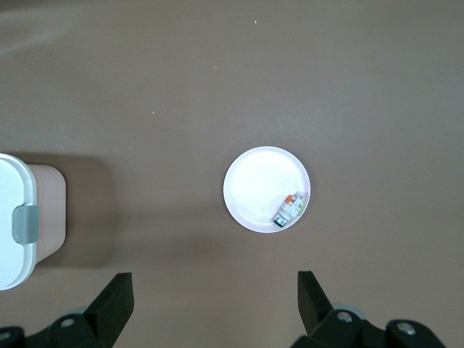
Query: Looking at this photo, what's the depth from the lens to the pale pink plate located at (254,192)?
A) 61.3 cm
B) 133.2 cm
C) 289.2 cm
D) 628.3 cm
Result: A) 61.3 cm
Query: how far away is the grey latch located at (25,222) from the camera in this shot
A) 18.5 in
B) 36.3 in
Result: A) 18.5 in
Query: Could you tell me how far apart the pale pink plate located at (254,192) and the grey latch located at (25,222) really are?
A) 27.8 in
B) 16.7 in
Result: B) 16.7 in
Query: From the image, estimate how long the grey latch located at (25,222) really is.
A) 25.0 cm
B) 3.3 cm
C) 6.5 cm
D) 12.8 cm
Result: C) 6.5 cm
